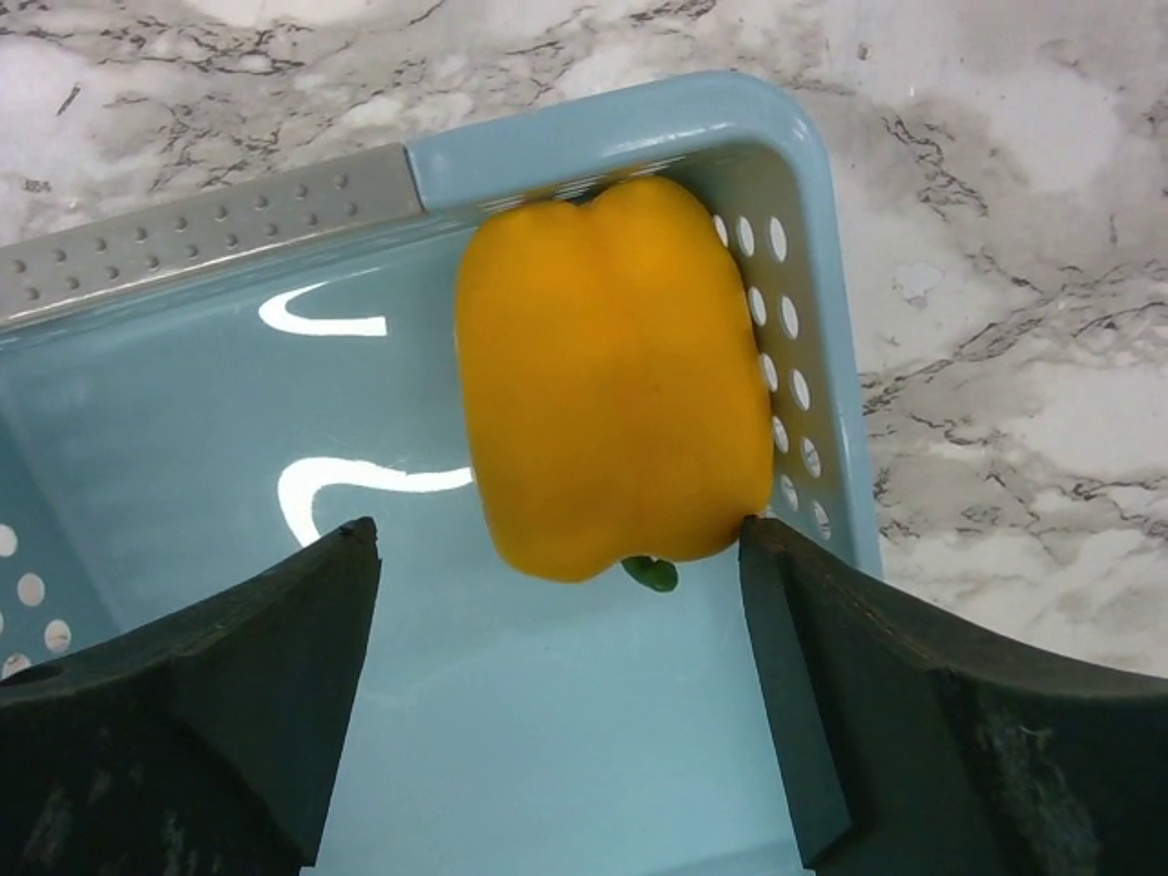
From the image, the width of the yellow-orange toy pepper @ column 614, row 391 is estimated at 0.062 m.
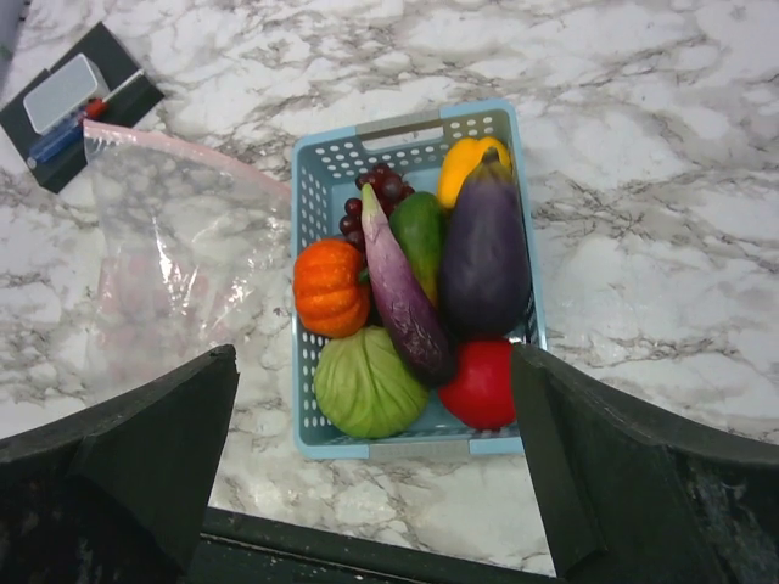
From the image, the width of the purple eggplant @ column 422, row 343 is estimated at 0.036 m.
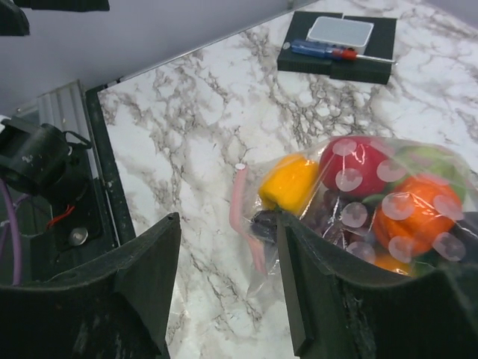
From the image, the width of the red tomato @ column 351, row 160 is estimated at 0.076 m.
